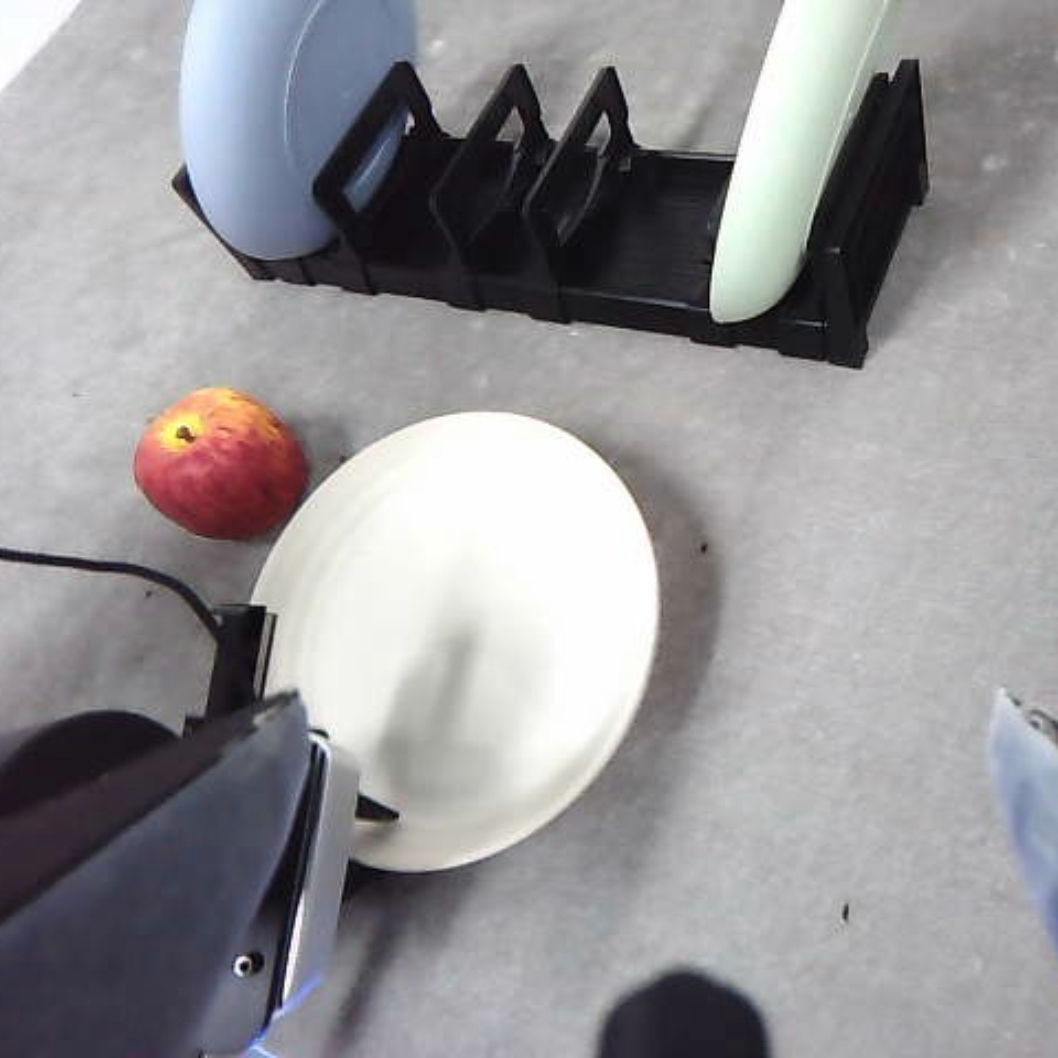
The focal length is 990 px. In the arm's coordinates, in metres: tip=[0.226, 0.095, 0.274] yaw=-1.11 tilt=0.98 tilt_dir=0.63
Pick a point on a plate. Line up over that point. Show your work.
Plate: pixel (461, 589)
Going straight down, the gripper lands at: (850, 1005)
Error right in the picture ~ -0.165 m
Error up in the picture ~ 0.182 m
Picture right, in the arm's axes = (cos(yaw), sin(yaw)) = (cos(-1.11), sin(-1.11)) = (0.445, -0.896)
Picture up, in the arm's axes = (-sin(yaw), cos(yaw)) = (0.896, 0.445)
Move = error right * picture right + error up * picture up = -0.165 * (0.445, -0.896) + 0.182 * (0.896, 0.445) = (0.090, 0.229) m
New position = tip + move = (0.226, 0.095) + (0.090, 0.229) = (0.316, 0.324) m
Distance to move = sqrt(0.090**2 + 0.229**2) = 0.246 m
Lined up to begin with (within 0.02 m)? 0.246 >= 0.02, so no
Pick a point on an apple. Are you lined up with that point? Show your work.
Apple: pixel (221, 463)
Going straight down, the gripper lands at: (850, 1005)
Error right in the picture ~ -0.270 m
Error up in the picture ~ 0.234 m
Picture right, in the arm's axes = (cos(yaw), sin(yaw)) = (cos(-1.11), sin(-1.11)) = (0.445, -0.896)
Picture up, in the arm's axes = (-sin(yaw), cos(yaw)) = (0.896, 0.445)
Move = error right * picture right + error up * picture up = -0.270 * (0.445, -0.896) + 0.234 * (0.896, 0.445) = (0.090, 0.346) m
New position = tip + move = (0.226, 0.095) + (0.090, 0.346) = (0.316, 0.441) m
Distance to move = sqrt(0.090**2 + 0.346**2) = 0.358 m
Lined up (within 0.02 m)? 0.358 >= 0.02, so no
